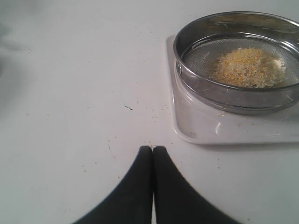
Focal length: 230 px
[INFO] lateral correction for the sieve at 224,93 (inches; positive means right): +3.6
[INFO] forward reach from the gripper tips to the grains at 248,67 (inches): 9.1
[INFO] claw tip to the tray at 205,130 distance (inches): 7.2
